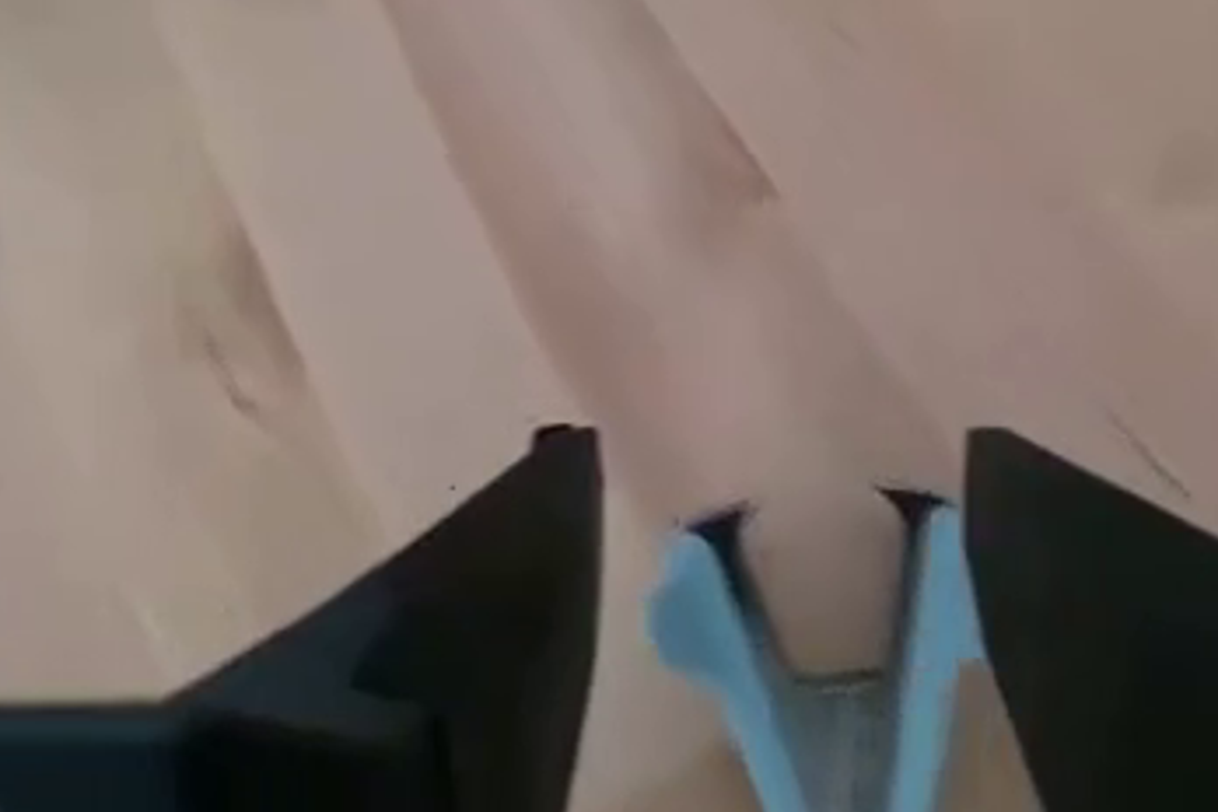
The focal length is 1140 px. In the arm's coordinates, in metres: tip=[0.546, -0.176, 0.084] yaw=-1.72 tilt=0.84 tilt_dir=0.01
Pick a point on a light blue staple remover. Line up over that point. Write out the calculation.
Light blue staple remover: at (838, 733)
Spot straight below the gripper: (841, 637)
Error right in the picture ≈ -0.001 m
Error up in the picture ≈ -0.015 m
Picture right, in the arm's axes = (cos(yaw), sin(yaw)) = (cos(-1.72), sin(-1.72)) = (-0.149, -0.989)
Picture up, in the arm's axes = (-sin(yaw), cos(yaw)) = (0.989, -0.149)
Move = error right × picture right + error up × picture up = -0.001 × (-0.149, -0.989) + (-0.015) × (0.989, -0.149) = (-0.015, 0.003) m
Target = tip + move = (0.546, -0.176) + (-0.015, 0.003) = (0.531, -0.173) m
Distance to move = √((-0.015)² + 0.003²) = 0.015 m
Lined up before the move (within 0.02 m)? 0.015 < 0.02, so yes
